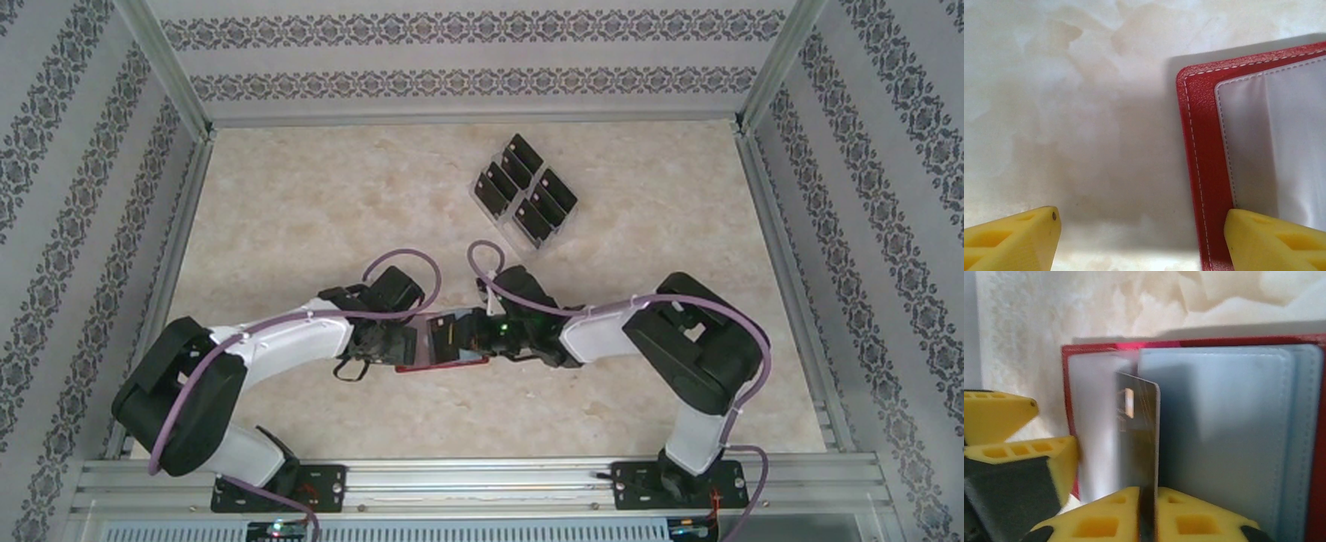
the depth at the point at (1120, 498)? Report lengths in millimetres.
81
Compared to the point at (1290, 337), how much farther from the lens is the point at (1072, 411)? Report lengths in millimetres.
105
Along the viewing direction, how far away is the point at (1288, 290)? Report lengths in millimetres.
65
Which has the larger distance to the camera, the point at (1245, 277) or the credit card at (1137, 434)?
credit card at (1137, 434)
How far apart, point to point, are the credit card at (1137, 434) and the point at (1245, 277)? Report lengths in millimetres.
65
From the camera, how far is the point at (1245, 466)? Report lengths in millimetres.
71
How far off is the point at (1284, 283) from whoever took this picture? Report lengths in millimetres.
66
